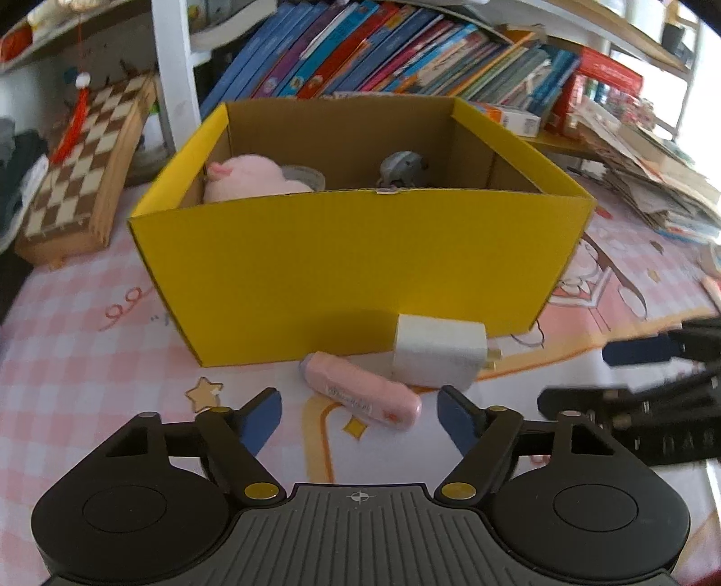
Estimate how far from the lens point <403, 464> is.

6.7 inches

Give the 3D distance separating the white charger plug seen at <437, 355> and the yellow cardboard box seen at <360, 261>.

2.6 inches

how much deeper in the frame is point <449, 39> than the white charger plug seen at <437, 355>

7.8 inches

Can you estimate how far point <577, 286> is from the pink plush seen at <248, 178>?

11.7 inches

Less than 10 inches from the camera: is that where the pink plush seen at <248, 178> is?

Yes

